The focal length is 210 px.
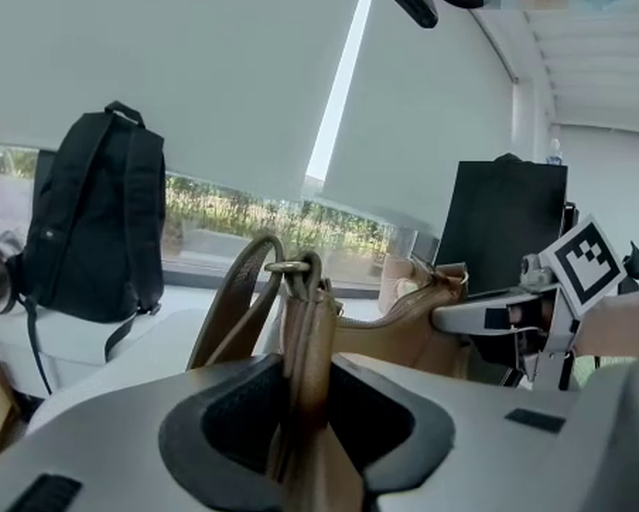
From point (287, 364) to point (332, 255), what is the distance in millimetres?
992

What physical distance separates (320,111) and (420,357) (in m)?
0.751

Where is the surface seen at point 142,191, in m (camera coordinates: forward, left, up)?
(0.382, 0.405, 0.146)

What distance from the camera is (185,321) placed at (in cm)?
31.6

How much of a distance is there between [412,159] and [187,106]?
2.855ft

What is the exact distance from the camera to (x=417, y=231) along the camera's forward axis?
995 millimetres

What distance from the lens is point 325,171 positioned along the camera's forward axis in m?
0.683

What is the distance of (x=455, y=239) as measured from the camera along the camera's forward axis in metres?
0.650

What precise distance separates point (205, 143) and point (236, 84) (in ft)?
0.671

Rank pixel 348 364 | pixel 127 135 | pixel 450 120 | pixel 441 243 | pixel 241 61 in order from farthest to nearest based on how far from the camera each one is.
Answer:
pixel 450 120 → pixel 441 243 → pixel 241 61 → pixel 127 135 → pixel 348 364

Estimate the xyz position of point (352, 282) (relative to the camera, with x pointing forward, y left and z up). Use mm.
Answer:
(1137, -179, -141)

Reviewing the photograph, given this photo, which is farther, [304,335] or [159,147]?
[159,147]

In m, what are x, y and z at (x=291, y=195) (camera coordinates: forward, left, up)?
(0.702, 0.093, 0.205)

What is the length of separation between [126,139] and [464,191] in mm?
981

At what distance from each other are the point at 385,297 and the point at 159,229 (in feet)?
2.866

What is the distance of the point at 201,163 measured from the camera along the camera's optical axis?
1.727 ft

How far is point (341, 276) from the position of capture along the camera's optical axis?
114.7 cm

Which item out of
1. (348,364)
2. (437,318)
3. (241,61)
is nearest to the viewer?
(348,364)

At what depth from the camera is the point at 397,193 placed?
85.9 centimetres

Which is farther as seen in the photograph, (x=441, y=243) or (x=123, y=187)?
(x=441, y=243)

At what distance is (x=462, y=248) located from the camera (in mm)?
628

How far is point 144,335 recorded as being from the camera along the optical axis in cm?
27.1

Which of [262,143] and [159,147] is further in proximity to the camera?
[262,143]
